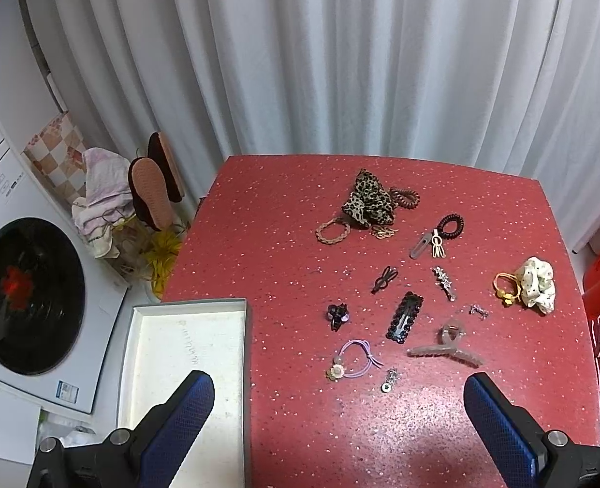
In camera coordinates, the red speckled table located at (334, 441) has a depth of 314 millimeters.
The white scrunchie located at (537, 283) sits 349 millimeters from the camera.
Of pixel (369, 422) and the leopard bow located at (367, 200), the more distant from the viewpoint is the leopard bow located at (367, 200).
